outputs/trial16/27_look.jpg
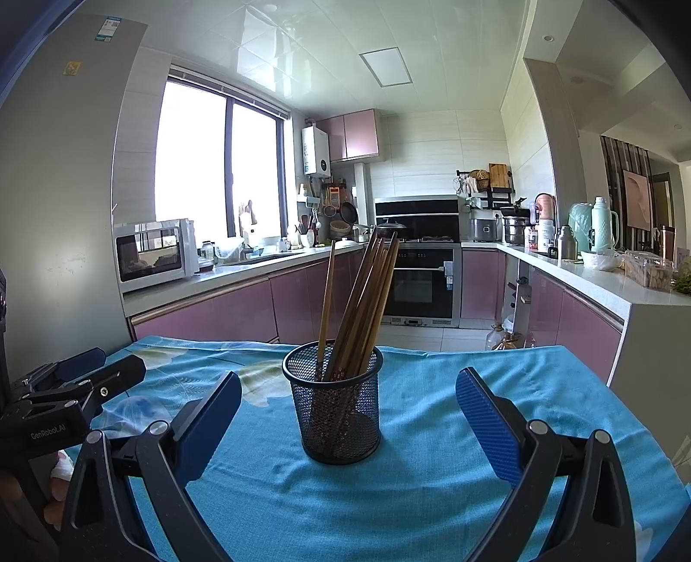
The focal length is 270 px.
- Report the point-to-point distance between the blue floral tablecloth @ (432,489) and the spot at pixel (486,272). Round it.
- 2.3 metres
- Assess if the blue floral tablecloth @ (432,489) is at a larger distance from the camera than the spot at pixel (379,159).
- no
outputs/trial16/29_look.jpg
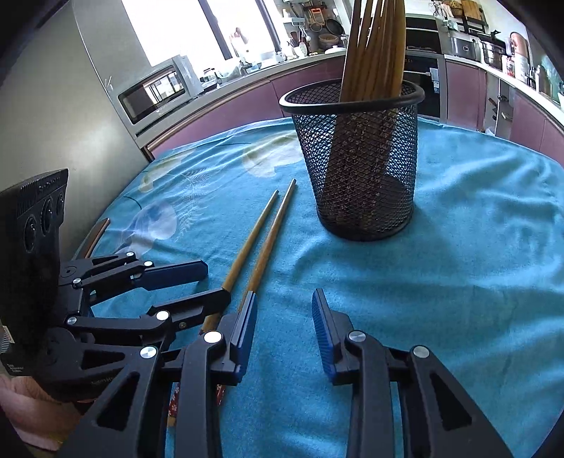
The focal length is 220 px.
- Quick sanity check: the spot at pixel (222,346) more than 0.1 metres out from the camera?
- no
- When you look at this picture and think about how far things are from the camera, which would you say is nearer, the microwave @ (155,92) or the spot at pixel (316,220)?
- the spot at pixel (316,220)
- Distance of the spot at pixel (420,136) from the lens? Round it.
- 0.2 metres
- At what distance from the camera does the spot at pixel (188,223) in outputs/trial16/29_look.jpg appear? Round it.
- 0.2 metres
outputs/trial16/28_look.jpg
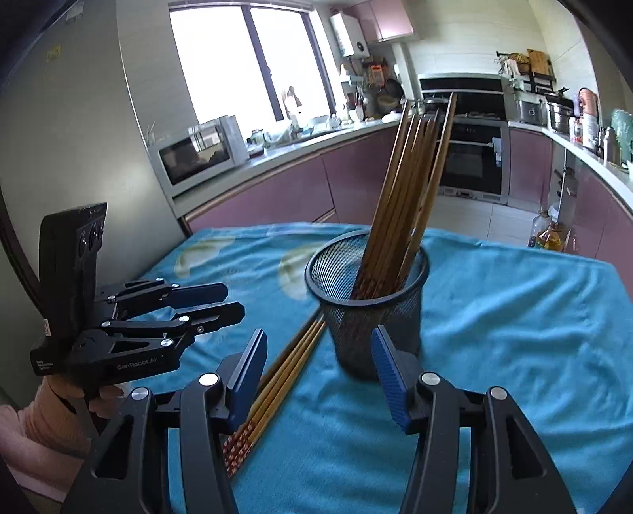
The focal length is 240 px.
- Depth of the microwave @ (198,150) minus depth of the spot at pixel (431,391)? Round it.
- 0.8 metres
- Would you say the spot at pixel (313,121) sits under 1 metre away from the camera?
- no
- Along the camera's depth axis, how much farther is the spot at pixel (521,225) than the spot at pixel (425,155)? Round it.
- 1.3 metres
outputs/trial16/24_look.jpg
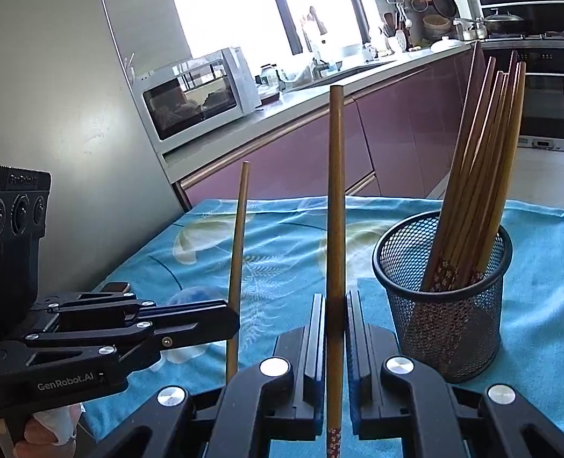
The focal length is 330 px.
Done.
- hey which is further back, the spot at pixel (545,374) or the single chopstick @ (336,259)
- the spot at pixel (545,374)
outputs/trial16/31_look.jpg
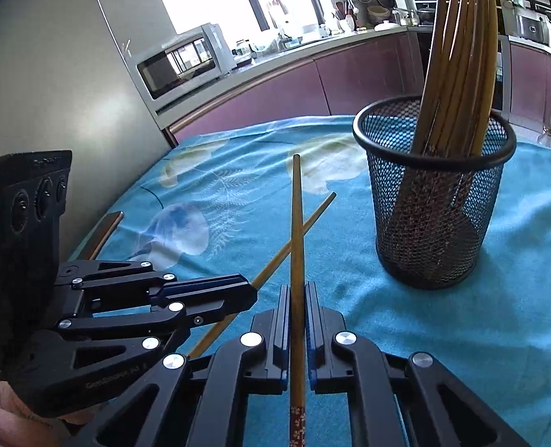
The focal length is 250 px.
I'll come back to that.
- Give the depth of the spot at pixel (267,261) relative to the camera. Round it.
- 0.2 metres
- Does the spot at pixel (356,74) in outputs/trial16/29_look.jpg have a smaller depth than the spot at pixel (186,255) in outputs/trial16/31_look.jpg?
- yes
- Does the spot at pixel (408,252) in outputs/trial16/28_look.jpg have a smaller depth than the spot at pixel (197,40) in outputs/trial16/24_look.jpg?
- yes
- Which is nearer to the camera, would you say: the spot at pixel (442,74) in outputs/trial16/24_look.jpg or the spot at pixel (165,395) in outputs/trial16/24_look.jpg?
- the spot at pixel (165,395) in outputs/trial16/24_look.jpg
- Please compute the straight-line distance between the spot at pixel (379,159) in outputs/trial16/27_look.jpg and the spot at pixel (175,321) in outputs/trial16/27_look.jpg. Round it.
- 2.7 metres
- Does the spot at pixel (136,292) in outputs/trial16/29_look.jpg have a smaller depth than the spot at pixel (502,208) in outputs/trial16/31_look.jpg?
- no
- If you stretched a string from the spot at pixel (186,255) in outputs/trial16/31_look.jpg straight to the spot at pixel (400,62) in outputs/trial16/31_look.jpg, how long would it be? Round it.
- 2.1 metres
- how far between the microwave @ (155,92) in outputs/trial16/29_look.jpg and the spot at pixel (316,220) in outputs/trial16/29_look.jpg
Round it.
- 1.0 metres
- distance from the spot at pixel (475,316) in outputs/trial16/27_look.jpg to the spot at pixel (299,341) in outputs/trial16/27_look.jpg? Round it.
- 1.6 metres
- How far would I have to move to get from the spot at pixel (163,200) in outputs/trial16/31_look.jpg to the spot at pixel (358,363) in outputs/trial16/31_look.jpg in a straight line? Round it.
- 0.4 metres
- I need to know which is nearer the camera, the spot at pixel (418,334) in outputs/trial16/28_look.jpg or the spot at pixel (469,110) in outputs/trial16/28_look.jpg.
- the spot at pixel (418,334) in outputs/trial16/28_look.jpg
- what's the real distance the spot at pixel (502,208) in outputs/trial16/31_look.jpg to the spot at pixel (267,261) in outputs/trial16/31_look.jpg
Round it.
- 0.2 metres
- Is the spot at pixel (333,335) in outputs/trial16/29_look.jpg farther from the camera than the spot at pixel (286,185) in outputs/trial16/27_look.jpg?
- no
